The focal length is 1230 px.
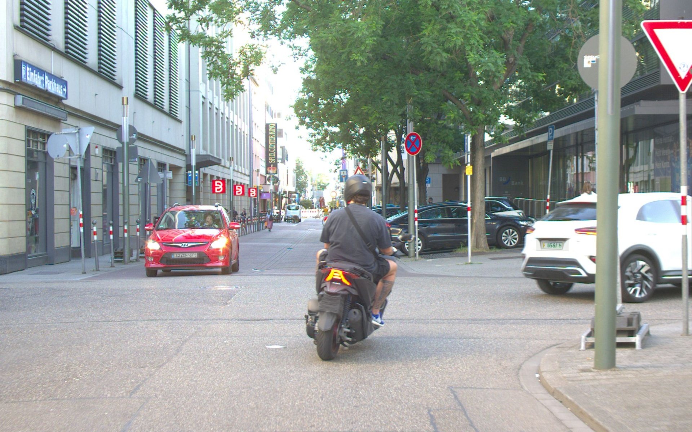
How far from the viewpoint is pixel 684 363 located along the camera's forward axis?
10.7m

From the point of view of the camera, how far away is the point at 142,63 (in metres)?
45.1

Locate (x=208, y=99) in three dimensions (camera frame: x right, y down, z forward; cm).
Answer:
(-761, -626, 6932)

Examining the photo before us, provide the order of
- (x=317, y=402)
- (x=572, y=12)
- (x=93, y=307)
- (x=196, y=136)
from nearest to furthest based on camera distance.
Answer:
(x=317, y=402) → (x=93, y=307) → (x=572, y=12) → (x=196, y=136)

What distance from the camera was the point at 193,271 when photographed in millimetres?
24731

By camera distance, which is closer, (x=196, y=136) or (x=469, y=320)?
(x=469, y=320)

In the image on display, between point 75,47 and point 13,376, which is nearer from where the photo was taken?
point 13,376

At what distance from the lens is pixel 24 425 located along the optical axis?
8159 millimetres

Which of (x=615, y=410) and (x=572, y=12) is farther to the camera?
(x=572, y=12)

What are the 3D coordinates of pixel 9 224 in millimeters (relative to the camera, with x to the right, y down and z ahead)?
(-7378, 279, 27299)

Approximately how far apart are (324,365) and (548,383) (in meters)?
1.99

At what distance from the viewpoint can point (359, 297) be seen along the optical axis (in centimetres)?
1082

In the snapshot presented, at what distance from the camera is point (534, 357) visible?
1185cm

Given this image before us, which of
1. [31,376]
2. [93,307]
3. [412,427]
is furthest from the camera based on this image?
[93,307]

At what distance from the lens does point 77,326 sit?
14.8 meters

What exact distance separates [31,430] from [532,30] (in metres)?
20.4

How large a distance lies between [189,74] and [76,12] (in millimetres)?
25544

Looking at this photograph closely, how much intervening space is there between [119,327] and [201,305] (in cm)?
271

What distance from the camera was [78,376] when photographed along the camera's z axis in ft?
34.7

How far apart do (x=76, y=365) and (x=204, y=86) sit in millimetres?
58969

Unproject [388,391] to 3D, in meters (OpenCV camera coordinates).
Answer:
(0.35, 1.39, 9.64)

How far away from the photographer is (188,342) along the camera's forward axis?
41.8ft

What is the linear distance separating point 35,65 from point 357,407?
70.7 ft
